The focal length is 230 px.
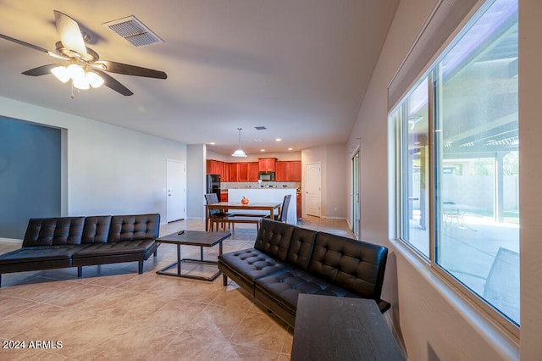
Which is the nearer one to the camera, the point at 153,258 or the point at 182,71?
the point at 182,71

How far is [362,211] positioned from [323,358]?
2.93 metres

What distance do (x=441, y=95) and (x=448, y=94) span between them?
0.24 feet

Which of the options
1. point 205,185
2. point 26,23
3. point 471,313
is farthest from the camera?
point 205,185

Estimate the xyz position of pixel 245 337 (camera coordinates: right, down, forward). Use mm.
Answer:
(-214, 1303, 1879)

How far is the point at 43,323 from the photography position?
206 cm

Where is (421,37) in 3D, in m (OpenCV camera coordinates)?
(0.88, -0.84, 1.33)

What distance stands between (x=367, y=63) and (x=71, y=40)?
274 cm

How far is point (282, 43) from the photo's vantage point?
2.20 m

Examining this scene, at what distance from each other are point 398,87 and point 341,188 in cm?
609

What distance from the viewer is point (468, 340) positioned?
2.90ft

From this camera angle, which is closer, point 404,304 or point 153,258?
point 404,304

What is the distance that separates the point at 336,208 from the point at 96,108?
22.5ft

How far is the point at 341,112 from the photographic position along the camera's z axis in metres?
4.33

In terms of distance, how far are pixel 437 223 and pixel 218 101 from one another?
3.37 meters

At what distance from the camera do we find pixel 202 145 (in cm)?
780

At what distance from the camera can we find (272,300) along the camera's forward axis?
6.20ft

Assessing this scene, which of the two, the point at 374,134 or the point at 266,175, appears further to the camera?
the point at 266,175

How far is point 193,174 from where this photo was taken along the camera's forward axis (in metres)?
7.89

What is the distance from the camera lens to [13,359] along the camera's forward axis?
1657 mm

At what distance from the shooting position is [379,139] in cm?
244

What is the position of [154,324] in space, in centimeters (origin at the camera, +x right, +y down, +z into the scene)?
(-106, 130, 206)

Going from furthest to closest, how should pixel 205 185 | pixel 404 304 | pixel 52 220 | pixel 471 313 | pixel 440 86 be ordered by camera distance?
pixel 205 185, pixel 52 220, pixel 404 304, pixel 440 86, pixel 471 313
